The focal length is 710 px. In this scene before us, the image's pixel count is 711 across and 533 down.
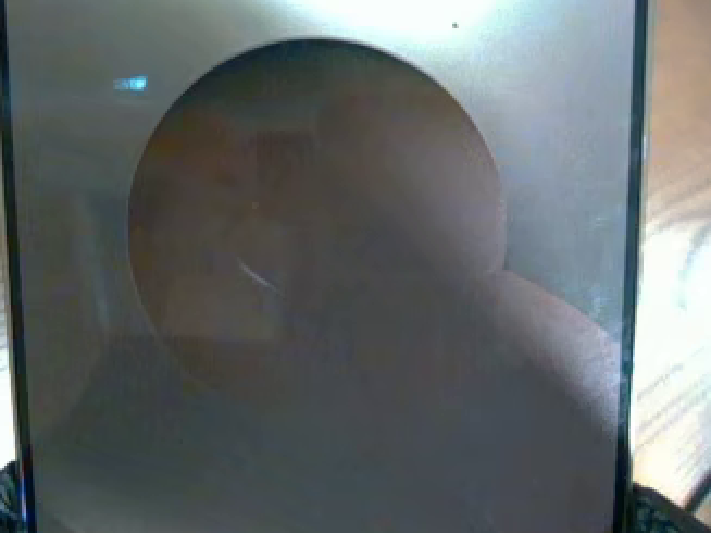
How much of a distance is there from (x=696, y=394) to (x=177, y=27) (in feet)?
1.292

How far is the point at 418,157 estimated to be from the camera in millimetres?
86

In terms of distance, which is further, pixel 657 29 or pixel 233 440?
pixel 657 29

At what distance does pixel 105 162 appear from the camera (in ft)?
0.283

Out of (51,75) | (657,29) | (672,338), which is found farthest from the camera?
(672,338)

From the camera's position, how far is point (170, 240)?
3.42 inches

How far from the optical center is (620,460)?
0.299 ft

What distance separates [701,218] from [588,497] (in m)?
0.334

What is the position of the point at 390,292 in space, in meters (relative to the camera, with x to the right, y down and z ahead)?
(0.004, 0.003, 0.086)

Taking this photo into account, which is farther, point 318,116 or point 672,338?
point 672,338

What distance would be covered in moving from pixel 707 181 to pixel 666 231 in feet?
0.142

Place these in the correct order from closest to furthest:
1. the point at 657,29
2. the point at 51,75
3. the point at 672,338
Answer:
the point at 51,75 < the point at 657,29 < the point at 672,338

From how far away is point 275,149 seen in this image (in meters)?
0.086

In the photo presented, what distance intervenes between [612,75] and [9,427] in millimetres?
181

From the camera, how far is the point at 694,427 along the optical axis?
0.404 meters

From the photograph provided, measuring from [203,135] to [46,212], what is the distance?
22 mm

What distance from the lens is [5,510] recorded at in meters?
0.088

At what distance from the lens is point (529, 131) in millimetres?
86

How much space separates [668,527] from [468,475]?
0.079ft

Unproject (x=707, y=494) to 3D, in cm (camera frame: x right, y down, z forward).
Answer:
(20.7, 13.5, 42.0)

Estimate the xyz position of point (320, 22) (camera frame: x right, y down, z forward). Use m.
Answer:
(-0.004, -0.029, 0.085)

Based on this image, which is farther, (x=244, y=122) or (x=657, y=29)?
(x=657, y=29)

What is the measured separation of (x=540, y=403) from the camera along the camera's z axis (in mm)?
88
